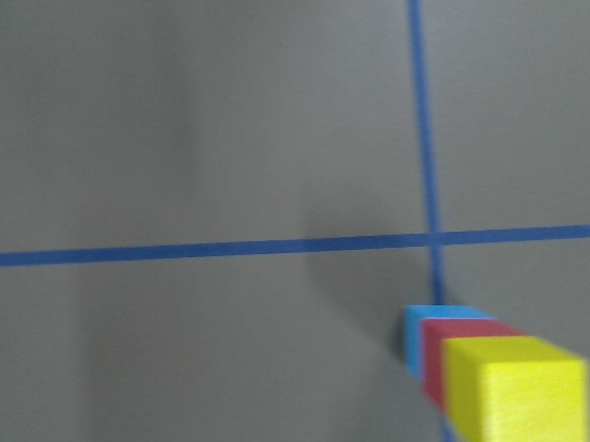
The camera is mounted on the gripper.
What's the range from the camera to the surface at (259,199), in centimeters? A rough figure will do. Just the number.
36
What distance separates the surface at (171,28) from the camera, in centimeters? A rough figure will do. Just the number.
35
the surface at (382,317) further than 20 cm from cam
yes
